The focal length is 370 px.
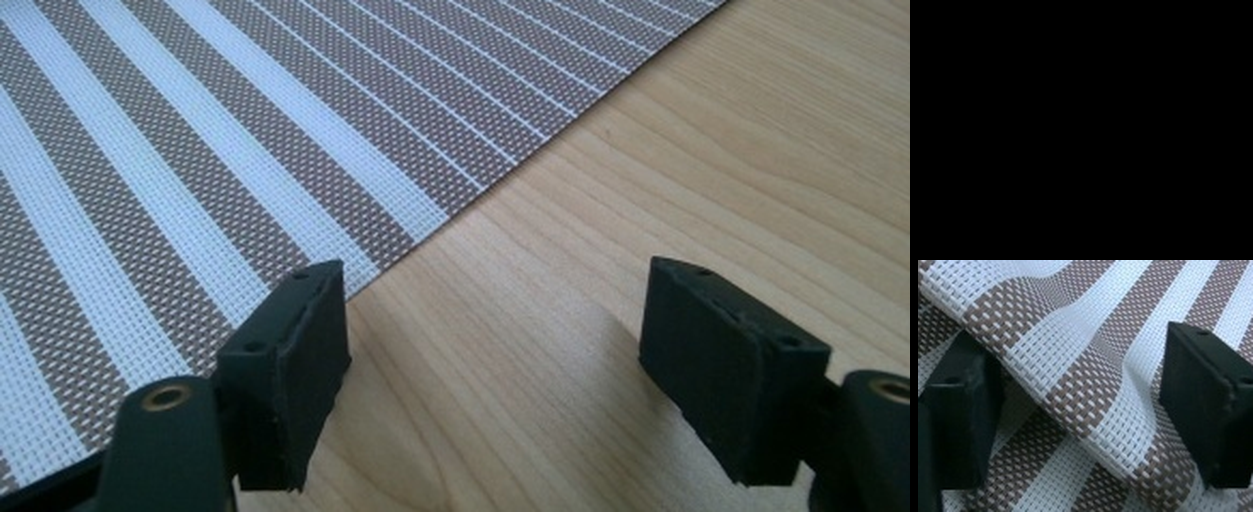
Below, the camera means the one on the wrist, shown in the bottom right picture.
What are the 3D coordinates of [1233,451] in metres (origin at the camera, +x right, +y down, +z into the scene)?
(0.031, 0.014, 0.081)

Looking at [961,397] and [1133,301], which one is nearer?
[961,397]

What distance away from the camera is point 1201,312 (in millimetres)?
143

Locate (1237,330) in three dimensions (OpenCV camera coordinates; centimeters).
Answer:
(5.8, -2.1, 14.4)

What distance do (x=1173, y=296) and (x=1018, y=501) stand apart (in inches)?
3.76

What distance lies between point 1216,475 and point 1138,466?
0.055ft

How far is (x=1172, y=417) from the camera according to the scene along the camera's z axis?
0.100 metres

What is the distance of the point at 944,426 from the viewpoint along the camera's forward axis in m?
0.073

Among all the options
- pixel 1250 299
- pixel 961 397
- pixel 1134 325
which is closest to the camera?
pixel 961 397

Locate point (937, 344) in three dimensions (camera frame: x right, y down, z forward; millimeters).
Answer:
(-41, -12, 100)

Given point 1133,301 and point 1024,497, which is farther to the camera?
point 1133,301

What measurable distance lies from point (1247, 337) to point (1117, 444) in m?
0.087

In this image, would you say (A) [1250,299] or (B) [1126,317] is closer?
(B) [1126,317]

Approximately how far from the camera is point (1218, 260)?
16.6cm

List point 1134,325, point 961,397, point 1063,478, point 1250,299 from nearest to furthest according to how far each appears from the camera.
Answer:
point 961,397, point 1063,478, point 1134,325, point 1250,299

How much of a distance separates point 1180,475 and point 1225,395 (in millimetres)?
21

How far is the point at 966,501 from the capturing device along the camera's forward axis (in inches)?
3.43

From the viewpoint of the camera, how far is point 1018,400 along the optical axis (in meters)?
0.101

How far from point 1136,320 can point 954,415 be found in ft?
0.253

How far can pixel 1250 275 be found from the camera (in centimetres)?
16.7

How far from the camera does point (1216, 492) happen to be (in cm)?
8.7

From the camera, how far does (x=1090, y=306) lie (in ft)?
0.415

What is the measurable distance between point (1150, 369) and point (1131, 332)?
0.015 m
